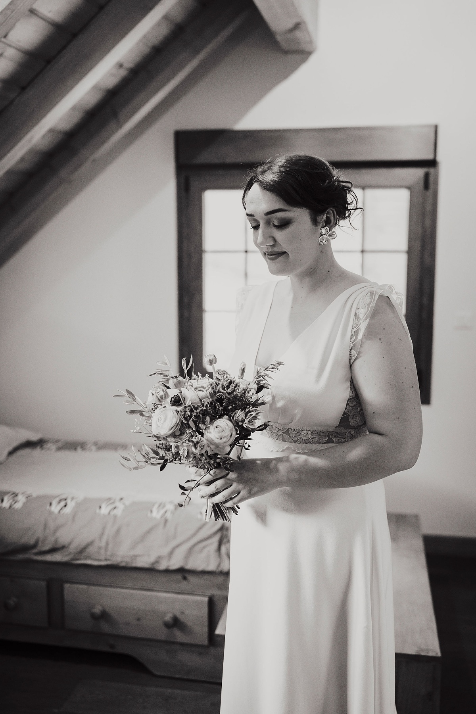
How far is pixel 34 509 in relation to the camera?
2.57 meters

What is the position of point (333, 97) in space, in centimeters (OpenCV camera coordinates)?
(49, -134, 327)

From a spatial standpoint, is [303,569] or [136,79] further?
[136,79]

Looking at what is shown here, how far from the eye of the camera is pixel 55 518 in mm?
2543

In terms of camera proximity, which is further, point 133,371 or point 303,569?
point 133,371

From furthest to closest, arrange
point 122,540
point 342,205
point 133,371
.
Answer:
1. point 133,371
2. point 122,540
3. point 342,205

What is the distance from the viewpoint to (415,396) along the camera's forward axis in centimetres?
129

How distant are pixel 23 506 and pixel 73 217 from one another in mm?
1744

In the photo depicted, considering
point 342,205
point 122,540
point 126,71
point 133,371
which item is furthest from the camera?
point 133,371

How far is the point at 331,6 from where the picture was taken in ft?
10.5

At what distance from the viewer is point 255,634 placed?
1.47 m

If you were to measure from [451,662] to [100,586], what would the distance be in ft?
4.63

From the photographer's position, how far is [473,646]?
2574 millimetres

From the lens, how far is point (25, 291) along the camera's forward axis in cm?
372

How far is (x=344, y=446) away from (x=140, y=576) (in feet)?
4.82

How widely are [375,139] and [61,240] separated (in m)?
1.82

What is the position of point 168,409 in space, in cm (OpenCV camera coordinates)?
(-14, 10, 125)

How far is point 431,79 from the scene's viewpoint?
10.4ft

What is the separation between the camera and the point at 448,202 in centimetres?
322

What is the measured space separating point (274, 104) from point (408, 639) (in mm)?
2618

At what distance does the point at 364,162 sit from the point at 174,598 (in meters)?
2.31

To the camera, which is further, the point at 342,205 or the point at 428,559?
the point at 428,559

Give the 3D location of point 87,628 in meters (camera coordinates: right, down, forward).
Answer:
(-0.60, 1.07, 2.50)
